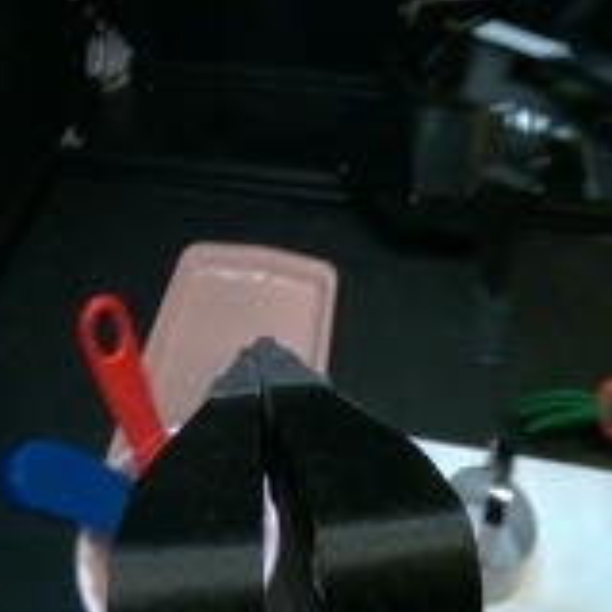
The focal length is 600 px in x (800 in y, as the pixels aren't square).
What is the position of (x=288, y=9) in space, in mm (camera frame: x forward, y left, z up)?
(765, 23, 287)

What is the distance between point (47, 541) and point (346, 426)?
1.242 ft

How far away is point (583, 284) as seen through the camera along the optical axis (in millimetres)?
574

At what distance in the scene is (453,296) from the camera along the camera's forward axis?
56.2 cm

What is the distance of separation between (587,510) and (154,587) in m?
0.431

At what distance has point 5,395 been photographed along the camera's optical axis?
1.584 feet

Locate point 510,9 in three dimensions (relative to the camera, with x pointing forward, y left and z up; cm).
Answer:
(56.8, -19.0, 20.7)

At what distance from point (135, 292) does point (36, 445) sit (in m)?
0.308

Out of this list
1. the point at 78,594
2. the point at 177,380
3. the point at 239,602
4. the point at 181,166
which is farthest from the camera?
the point at 181,166

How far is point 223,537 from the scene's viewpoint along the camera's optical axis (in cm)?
7.5

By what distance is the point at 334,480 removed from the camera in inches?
3.38

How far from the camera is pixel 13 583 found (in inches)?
15.37

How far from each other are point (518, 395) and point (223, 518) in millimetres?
456

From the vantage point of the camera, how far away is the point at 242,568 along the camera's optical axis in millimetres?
71

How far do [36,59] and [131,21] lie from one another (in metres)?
0.195

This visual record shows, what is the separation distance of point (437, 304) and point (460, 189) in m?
0.105

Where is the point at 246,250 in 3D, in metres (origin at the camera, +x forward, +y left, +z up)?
(0.585, 0.059, 0.041)

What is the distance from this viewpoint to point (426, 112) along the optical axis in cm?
58.0

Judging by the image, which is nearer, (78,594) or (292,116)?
(78,594)

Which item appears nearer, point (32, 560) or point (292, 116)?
point (32, 560)

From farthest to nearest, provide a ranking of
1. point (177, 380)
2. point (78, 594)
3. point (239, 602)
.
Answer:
1. point (177, 380)
2. point (78, 594)
3. point (239, 602)

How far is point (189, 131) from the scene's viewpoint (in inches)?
28.76

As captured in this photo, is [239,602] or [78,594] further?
[78,594]
